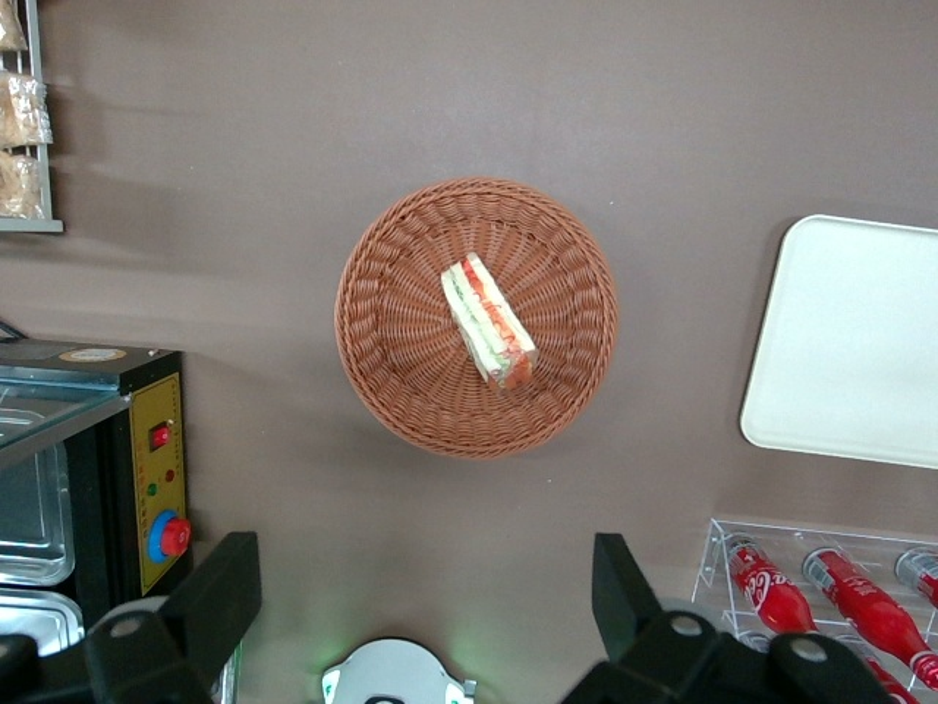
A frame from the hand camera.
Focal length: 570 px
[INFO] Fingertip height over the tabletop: 493 millimetres
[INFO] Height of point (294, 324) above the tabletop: 0 millimetres
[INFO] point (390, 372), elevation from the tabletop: 20 millimetres
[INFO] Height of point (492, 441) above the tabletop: 49 millimetres
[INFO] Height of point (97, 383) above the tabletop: 118 millimetres
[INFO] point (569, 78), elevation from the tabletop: 0 millimetres
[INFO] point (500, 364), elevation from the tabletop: 135 millimetres
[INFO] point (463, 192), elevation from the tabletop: 47 millimetres
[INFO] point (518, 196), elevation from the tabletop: 51 millimetres
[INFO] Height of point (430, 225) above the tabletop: 20 millimetres
